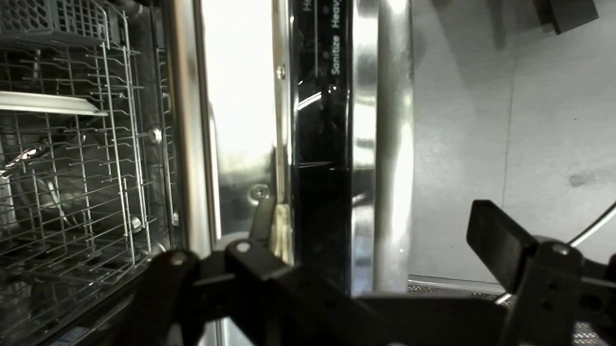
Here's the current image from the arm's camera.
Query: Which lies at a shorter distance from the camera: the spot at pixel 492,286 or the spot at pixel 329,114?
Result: the spot at pixel 329,114
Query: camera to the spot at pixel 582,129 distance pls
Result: 75.9 cm
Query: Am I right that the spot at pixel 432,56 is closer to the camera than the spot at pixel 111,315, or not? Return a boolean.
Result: false
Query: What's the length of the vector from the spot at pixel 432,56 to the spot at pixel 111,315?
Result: 83.9 cm
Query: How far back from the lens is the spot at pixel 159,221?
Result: 76.9 cm
